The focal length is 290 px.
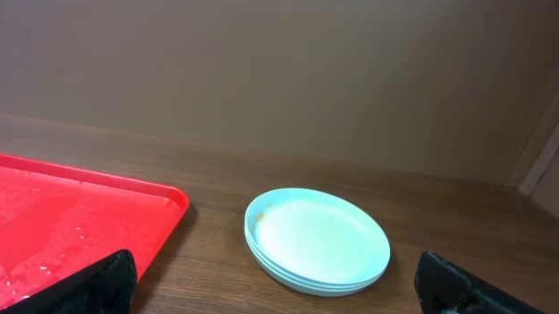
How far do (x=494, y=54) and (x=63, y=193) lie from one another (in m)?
0.728

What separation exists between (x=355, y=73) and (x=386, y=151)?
0.579 ft

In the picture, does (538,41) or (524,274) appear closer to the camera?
(524,274)

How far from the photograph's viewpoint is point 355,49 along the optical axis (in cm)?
52.4

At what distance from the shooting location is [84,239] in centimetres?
32.9

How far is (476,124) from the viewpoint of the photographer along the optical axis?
569 millimetres

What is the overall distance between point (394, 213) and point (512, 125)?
1.050 feet

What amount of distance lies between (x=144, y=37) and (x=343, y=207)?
466mm

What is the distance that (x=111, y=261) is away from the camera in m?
0.082

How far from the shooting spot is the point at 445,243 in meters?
0.423

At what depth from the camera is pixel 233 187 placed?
480mm

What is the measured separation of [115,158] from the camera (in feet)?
1.674

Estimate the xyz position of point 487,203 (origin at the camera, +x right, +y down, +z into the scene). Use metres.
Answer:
(0.396, 0.088, 0.554)

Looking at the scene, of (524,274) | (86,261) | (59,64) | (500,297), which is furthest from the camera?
(59,64)

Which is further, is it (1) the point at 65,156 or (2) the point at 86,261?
(1) the point at 65,156

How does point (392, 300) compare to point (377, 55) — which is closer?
point (392, 300)

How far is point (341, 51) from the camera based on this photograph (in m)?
0.526

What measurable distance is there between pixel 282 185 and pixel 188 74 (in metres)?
0.280

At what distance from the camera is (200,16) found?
513mm

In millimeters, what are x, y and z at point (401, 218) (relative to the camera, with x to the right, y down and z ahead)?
(195, 98, 467)

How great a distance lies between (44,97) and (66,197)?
336 mm

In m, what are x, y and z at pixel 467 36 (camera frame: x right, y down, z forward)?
(0.326, -0.210, 0.505)

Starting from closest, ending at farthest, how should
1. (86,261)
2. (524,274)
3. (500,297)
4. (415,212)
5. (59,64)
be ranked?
1. (500,297)
2. (86,261)
3. (524,274)
4. (415,212)
5. (59,64)
